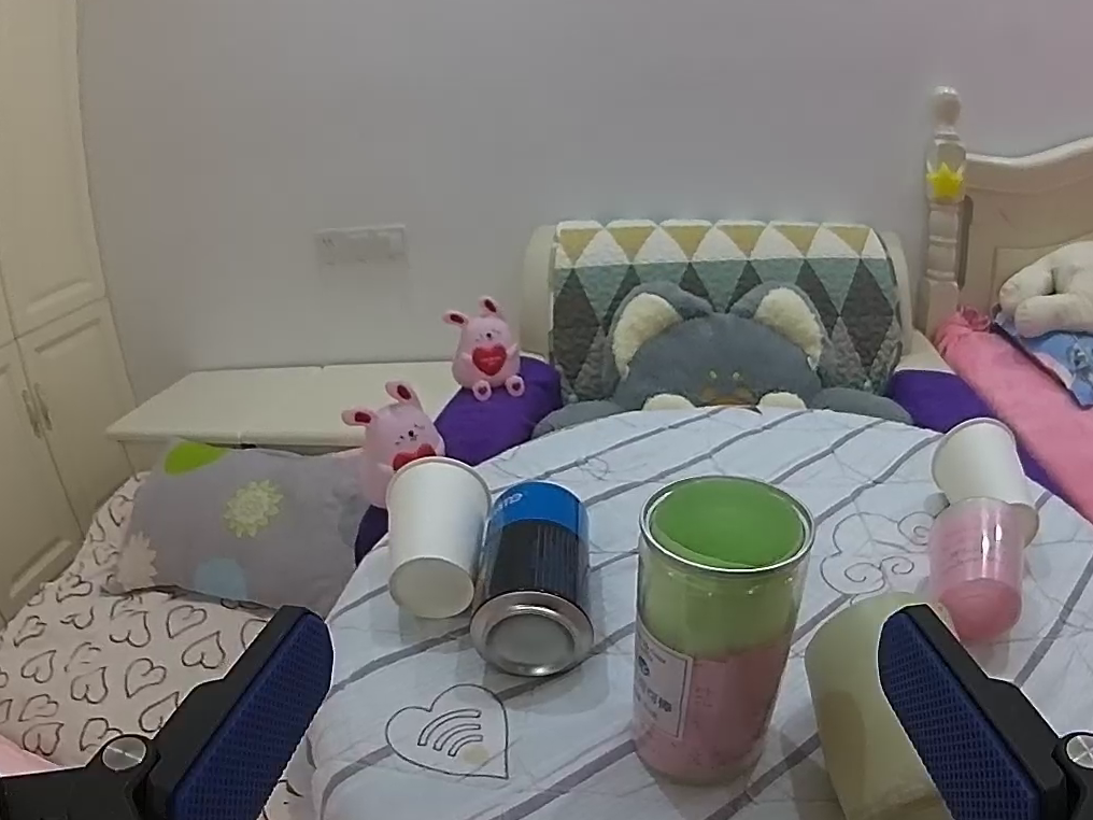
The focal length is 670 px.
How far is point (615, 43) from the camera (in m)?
1.185
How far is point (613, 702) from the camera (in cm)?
32.4
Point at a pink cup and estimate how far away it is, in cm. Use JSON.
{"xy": [977, 549], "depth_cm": 32.9}
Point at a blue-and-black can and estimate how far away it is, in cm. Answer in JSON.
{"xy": [528, 612], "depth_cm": 32.3}
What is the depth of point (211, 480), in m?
1.110
